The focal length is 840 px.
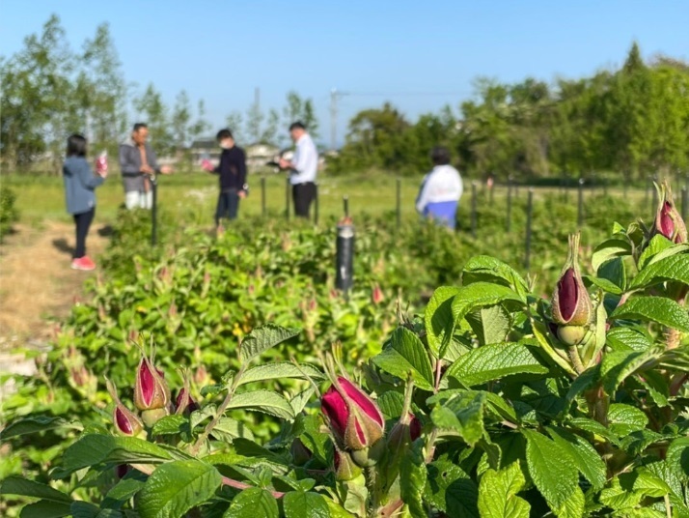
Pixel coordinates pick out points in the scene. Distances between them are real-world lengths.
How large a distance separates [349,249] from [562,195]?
1253 cm

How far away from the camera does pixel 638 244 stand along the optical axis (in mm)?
1131

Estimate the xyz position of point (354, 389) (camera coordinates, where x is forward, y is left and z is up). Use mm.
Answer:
(699, -8, -109)

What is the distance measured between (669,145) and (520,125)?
962 centimetres

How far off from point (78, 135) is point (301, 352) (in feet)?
21.0

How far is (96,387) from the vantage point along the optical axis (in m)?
2.99

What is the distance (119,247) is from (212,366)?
16.2ft

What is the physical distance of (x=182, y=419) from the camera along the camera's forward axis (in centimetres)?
85

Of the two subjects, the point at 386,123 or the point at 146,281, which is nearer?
the point at 146,281

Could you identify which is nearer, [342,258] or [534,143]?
[342,258]

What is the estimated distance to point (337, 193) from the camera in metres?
23.1

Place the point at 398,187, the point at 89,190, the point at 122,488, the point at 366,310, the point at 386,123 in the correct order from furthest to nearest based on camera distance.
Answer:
the point at 386,123
the point at 398,187
the point at 89,190
the point at 366,310
the point at 122,488

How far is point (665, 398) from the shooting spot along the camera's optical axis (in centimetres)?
88

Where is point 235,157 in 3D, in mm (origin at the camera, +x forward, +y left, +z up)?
(10273, 1326, 1243)

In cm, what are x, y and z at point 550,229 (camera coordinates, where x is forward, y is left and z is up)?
(934, -229, 33)

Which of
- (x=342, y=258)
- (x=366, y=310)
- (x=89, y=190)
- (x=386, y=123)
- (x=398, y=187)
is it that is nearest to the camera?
(x=366, y=310)

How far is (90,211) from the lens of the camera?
8.84 m

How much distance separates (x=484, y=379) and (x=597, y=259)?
39 cm

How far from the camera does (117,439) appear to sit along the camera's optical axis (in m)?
0.73

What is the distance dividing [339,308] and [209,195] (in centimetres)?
1711

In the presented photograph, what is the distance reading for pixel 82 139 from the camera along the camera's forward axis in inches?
341

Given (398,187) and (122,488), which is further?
(398,187)

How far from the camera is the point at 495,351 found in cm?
83
